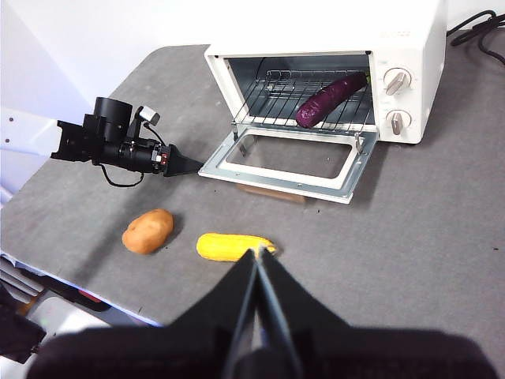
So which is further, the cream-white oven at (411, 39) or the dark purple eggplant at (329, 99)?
the dark purple eggplant
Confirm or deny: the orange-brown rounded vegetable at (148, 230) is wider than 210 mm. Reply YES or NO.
NO
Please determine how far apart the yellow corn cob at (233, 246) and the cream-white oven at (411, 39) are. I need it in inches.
~15.0 in
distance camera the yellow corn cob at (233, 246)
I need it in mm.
~549 mm
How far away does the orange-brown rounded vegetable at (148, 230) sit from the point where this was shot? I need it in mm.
~610 mm
